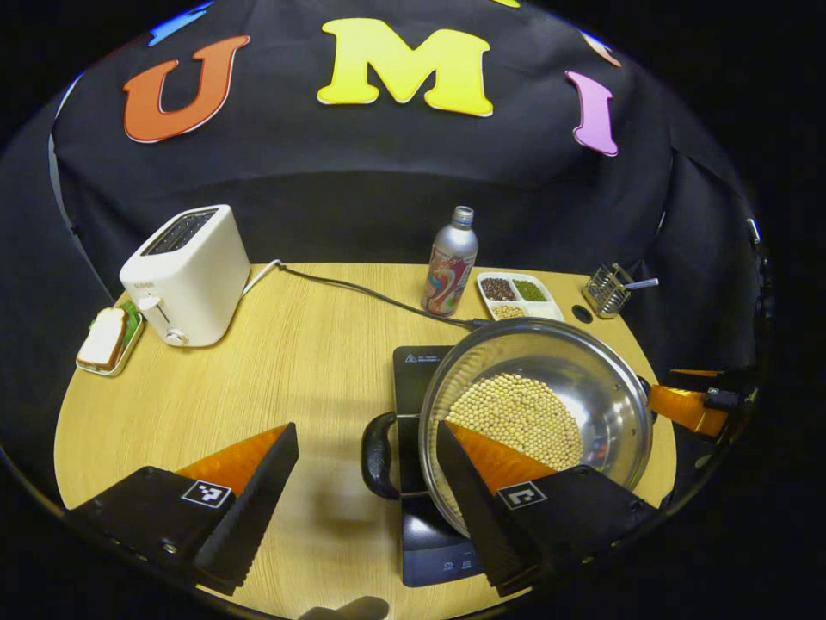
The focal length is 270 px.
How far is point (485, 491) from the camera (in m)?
0.08
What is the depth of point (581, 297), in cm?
40.3
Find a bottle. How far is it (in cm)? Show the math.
Pixel: (450, 262)
Edges: (431, 255), (473, 267)
Size in the image = √((473 - 431)² + (267 - 255)²) = 44 px
Actual size ≈ 4.8 cm
Distance from the camera = focal length · actual size / size in the image = 270 · 4.8 / 44 = 29.5 cm
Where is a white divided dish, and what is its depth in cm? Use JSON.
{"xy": [519, 294], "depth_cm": 37.5}
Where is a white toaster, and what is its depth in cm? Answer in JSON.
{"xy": [187, 271], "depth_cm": 22.7}
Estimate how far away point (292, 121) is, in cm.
32.3
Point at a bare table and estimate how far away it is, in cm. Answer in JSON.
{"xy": [308, 344], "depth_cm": 31.4}
